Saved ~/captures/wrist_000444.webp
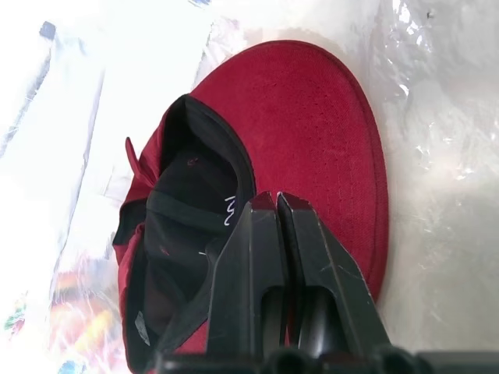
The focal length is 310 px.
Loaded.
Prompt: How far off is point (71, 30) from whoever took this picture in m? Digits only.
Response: 0.326

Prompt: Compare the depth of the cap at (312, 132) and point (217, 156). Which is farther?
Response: point (217, 156)

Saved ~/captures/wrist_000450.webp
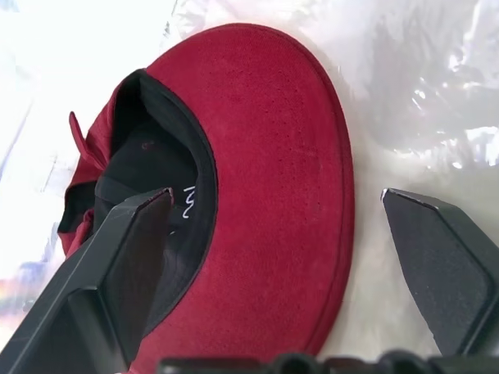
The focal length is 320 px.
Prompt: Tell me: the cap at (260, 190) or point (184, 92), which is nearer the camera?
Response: cap at (260, 190)

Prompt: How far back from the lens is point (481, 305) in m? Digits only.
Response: 0.062

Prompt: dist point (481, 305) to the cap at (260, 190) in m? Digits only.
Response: 0.082

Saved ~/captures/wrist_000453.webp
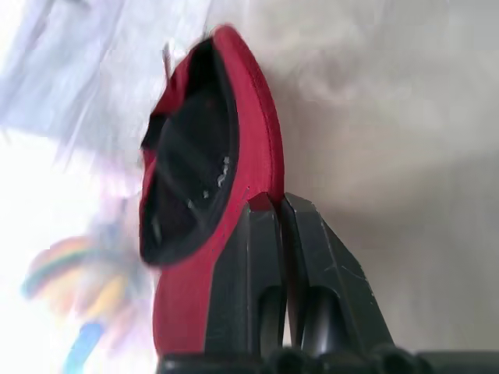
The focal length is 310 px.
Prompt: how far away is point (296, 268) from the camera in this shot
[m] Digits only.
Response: 0.067

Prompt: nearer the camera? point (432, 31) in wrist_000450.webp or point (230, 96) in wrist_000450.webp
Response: point (432, 31) in wrist_000450.webp

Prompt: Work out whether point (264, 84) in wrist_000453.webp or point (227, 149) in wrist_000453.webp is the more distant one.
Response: point (227, 149) in wrist_000453.webp

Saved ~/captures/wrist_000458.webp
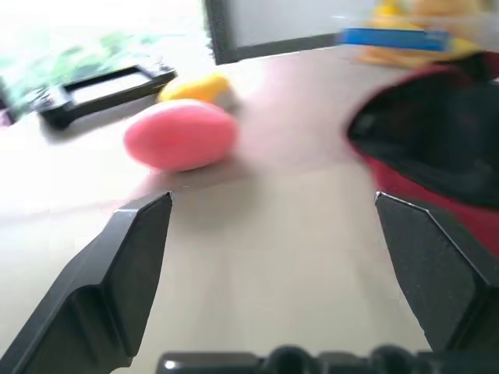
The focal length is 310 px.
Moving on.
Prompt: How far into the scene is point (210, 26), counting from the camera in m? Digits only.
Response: 0.982

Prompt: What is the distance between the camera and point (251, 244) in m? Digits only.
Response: 0.206

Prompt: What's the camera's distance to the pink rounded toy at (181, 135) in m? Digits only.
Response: 0.245

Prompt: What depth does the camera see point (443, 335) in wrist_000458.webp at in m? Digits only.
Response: 0.070

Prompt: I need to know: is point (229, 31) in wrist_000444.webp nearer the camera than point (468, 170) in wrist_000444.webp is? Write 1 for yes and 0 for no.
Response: 0

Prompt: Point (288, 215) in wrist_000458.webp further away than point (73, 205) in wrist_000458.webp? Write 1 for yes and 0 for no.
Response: 0

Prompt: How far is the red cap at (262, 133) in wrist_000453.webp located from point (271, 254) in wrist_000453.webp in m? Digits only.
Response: 0.052

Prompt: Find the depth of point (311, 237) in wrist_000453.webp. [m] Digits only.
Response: 0.071

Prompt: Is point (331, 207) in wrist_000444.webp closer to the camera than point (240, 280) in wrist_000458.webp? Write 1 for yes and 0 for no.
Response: 1

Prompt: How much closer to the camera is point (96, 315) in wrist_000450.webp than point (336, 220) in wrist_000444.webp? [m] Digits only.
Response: 0.051

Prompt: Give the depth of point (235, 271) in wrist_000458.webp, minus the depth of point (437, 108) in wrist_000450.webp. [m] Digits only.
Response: 0.092

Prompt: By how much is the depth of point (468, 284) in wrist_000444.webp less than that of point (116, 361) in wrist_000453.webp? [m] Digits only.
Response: 0.197

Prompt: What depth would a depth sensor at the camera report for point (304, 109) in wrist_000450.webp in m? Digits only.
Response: 0.126

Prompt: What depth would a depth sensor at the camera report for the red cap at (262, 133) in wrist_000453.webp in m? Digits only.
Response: 0.106

